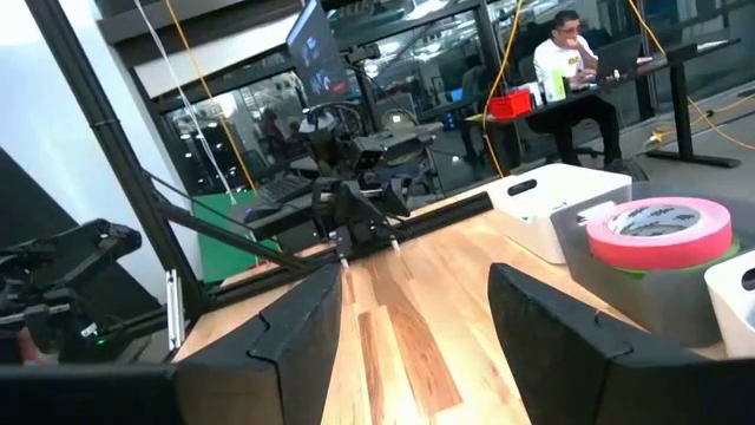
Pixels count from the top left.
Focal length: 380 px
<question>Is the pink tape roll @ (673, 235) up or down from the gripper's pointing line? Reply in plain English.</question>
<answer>To aim directly at the pink tape roll @ (673, 235), the end effector must shift, in its own frame, down.</answer>
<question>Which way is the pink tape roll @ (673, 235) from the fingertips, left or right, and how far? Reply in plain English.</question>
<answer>Measured sideways from the fingers, the position of the pink tape roll @ (673, 235) is 25.4 centimetres right.</answer>
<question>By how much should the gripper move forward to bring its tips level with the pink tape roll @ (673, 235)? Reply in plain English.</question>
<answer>The remaining forward travel before the fingers are even with the pink tape roll @ (673, 235) is 22.2 centimetres.</answer>
